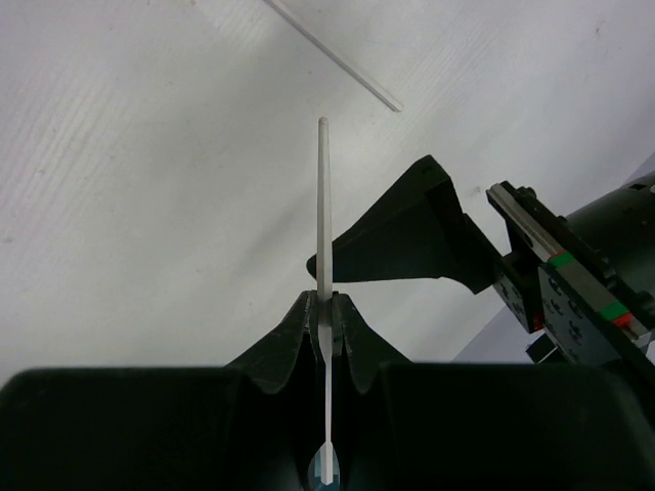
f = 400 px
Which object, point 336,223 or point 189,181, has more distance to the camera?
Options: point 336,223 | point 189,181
point 336,223
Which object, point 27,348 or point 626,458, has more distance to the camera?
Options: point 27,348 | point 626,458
point 27,348
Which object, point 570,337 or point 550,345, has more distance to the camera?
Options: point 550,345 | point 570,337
point 550,345
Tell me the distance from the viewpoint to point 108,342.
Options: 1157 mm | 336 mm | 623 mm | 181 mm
336 mm
